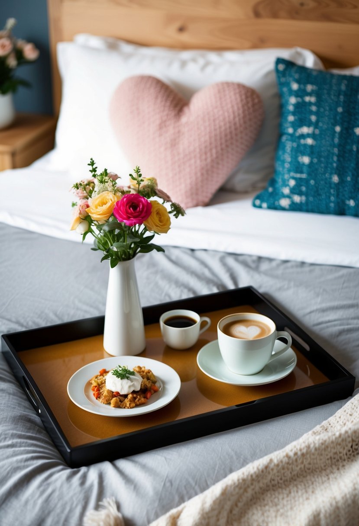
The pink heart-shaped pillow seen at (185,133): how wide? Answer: 0.34 m
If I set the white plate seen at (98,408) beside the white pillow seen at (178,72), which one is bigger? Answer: The white pillow is the bigger object.
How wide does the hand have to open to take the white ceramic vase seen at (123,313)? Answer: 0.06 m, roughly.
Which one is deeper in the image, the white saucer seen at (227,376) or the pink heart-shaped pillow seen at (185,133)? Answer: The pink heart-shaped pillow lies farther out.
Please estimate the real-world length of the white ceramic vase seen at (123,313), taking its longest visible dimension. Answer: around 0.16 m
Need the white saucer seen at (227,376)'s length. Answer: 0.16 m, roughly.
